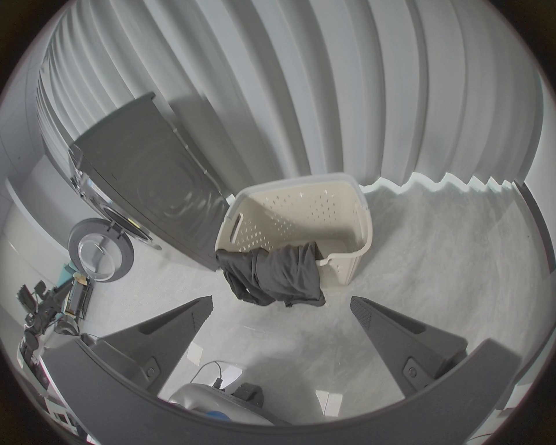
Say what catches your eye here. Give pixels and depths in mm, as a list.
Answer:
- cream laundry basket [325, 191]: 458 mm
- grey washing machine [151, 180]: 451 mm
- dark garment [275, 275]: 320 mm

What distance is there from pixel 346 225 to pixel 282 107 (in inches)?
21.46

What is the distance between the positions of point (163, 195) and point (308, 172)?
0.732 meters

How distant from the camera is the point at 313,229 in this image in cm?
61.7

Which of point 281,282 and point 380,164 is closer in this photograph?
point 281,282

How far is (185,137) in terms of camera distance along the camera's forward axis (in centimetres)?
64.6

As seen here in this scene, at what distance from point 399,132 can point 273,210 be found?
2.180 feet

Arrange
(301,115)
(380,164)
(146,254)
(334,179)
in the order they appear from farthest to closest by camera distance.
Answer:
(146,254)
(380,164)
(301,115)
(334,179)

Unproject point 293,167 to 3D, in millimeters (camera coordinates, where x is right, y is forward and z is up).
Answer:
(79, 761, 286)

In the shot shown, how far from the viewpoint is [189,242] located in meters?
0.617

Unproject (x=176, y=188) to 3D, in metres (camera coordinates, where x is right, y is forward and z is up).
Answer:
(-0.436, 0.560, 0.144)

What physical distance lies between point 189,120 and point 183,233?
0.572m

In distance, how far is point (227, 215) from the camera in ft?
1.499

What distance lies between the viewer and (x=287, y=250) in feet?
1.091

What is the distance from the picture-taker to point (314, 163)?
744mm

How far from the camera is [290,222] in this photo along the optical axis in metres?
0.617

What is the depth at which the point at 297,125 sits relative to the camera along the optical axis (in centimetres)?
62.6

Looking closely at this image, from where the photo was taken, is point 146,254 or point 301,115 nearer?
point 301,115
